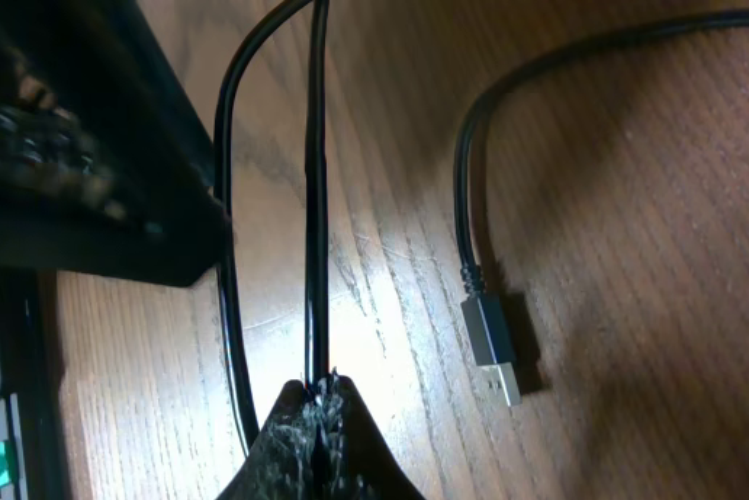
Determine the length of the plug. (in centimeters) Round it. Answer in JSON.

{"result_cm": 4}

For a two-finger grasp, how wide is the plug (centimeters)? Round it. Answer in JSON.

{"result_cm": 1}

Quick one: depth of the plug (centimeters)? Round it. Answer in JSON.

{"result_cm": 14}

